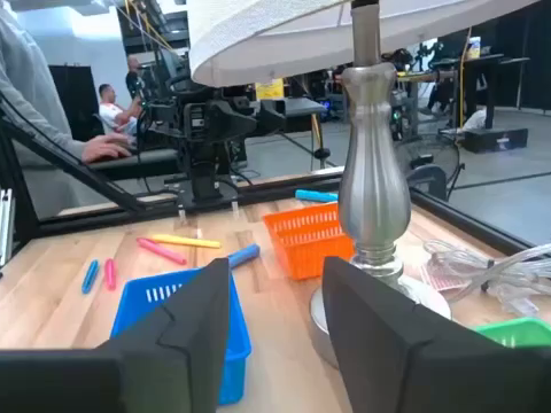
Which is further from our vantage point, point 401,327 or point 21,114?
point 21,114

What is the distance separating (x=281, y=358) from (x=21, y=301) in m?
0.378

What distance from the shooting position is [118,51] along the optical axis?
3981 mm

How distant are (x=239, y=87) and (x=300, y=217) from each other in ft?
0.771

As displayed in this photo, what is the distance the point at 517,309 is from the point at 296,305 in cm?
21.4

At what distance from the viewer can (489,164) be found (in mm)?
3671

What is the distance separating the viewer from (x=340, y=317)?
0.093 metres

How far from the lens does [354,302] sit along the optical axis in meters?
0.085

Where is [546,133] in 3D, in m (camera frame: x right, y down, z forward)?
(3.017, -0.814, 4.404)

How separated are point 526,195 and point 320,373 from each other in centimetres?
313.5

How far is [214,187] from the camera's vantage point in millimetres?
755

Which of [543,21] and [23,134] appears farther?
[543,21]

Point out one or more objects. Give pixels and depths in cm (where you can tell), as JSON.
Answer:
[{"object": "person", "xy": [36, 94]}, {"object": "blue tray", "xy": [147, 295], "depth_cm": 39.1}]

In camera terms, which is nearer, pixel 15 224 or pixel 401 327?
pixel 401 327

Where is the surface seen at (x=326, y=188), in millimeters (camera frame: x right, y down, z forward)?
(106, -38, 802)

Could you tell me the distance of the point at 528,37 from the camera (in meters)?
3.903

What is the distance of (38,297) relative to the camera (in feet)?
1.588

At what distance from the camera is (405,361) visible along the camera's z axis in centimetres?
6.6
